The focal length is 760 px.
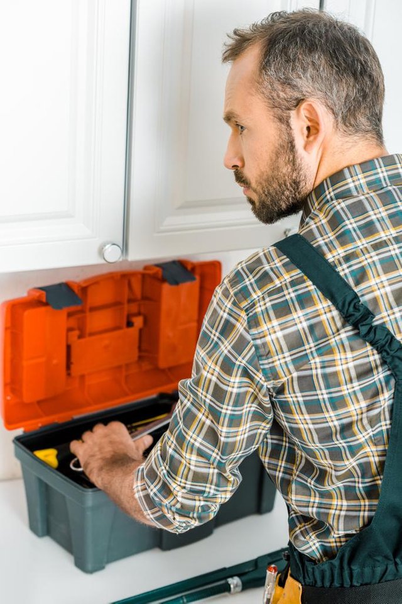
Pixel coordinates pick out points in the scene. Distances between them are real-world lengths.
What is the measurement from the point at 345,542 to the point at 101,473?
0.42m

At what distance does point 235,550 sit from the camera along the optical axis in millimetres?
1460

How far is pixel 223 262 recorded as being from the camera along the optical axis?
6.16 ft

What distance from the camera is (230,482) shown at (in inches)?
39.8

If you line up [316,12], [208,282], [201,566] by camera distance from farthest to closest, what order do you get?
[208,282]
[201,566]
[316,12]

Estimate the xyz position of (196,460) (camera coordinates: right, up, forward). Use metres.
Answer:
(-0.01, -0.21, 0.99)

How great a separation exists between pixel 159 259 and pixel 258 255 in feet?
2.70

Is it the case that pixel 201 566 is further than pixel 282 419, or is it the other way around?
pixel 201 566

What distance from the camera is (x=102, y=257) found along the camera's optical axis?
1.27m

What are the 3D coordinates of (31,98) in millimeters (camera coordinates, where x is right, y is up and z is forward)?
(-253, 302, 1125)

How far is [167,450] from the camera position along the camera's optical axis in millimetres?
1021

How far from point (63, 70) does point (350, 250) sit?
532mm

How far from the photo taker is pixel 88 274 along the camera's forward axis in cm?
167

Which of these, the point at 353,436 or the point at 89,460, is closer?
the point at 353,436

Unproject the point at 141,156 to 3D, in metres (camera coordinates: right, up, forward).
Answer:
(-0.10, 0.24, 1.25)

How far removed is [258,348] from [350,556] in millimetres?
305

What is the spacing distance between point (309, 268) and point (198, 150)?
484mm

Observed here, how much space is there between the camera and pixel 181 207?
134 cm

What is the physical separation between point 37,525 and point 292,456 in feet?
2.08

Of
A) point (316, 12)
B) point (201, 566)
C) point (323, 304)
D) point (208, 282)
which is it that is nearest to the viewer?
point (323, 304)

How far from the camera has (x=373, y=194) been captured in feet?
3.15

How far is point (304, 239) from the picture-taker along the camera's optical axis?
0.93 metres
